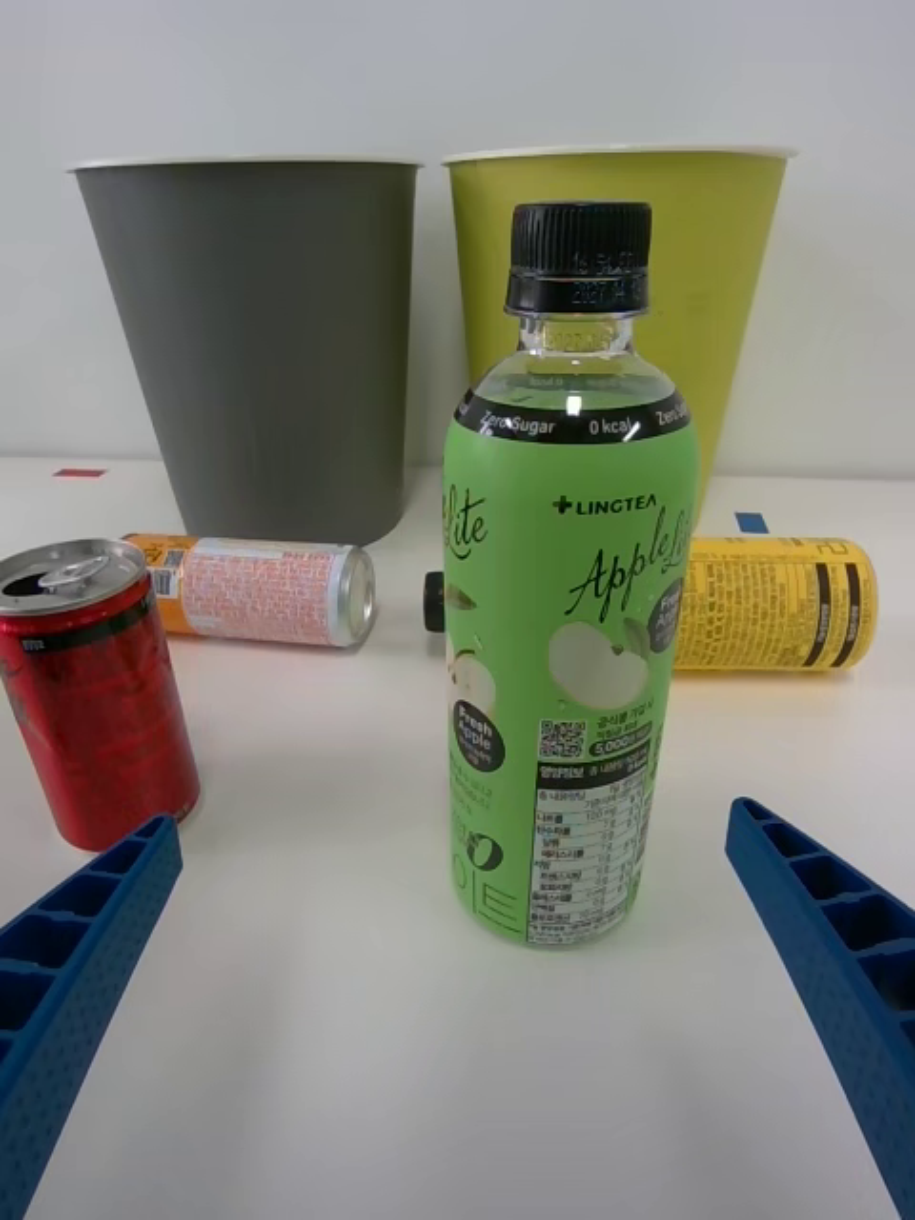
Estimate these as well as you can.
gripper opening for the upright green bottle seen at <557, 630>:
5.9 cm
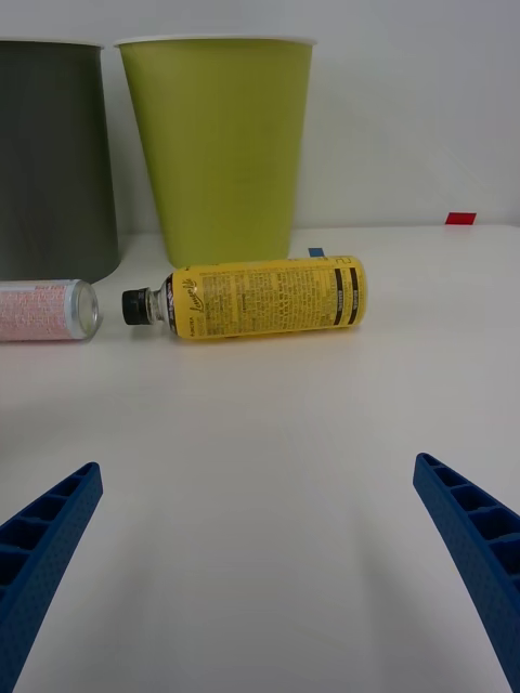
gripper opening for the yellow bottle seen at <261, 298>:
6.3 cm
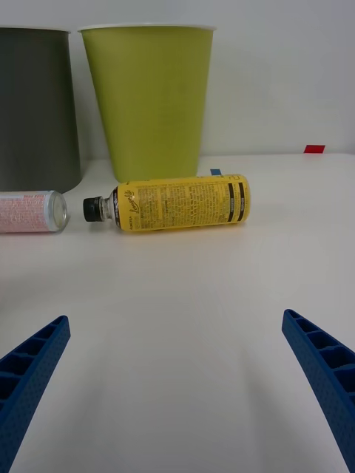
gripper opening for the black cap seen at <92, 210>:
2.0 cm
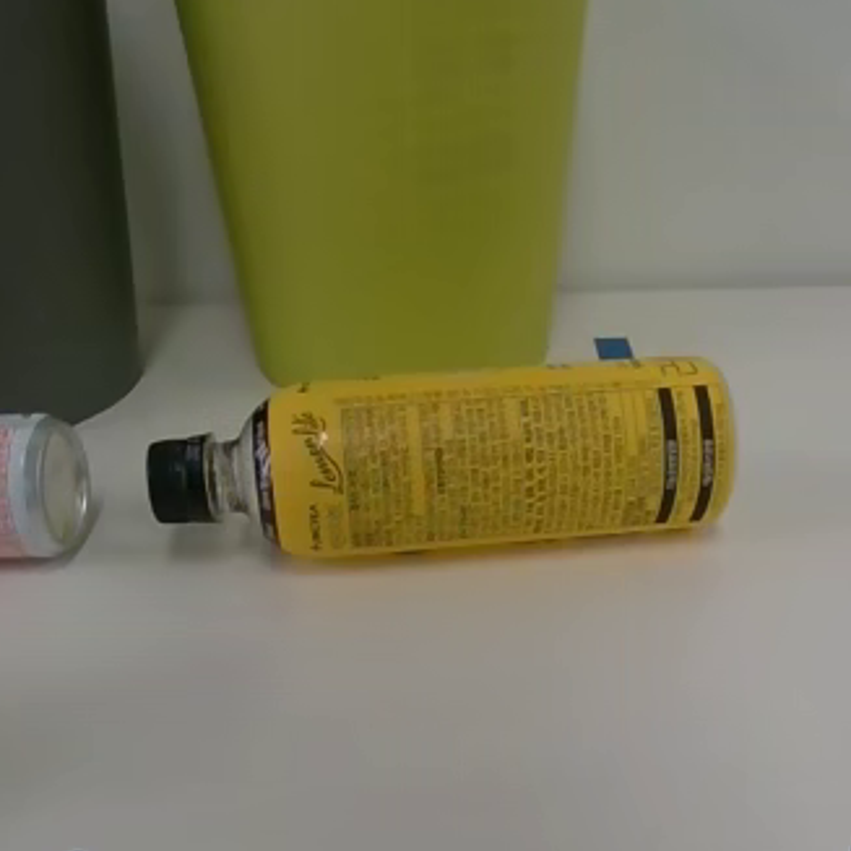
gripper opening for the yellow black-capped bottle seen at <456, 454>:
6.3 cm
